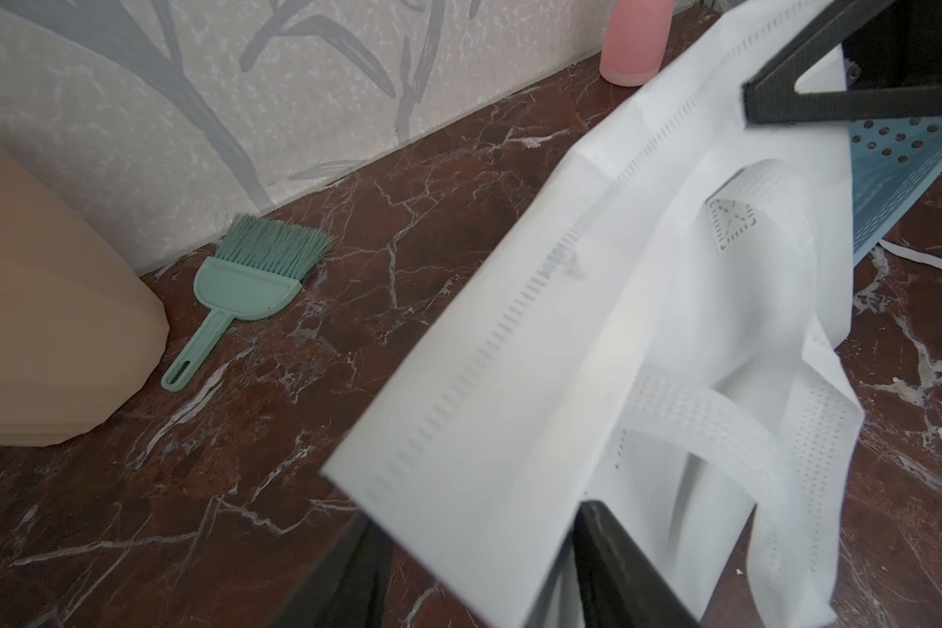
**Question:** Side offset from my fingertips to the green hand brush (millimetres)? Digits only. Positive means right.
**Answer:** -245

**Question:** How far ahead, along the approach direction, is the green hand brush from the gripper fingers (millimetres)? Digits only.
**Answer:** 297

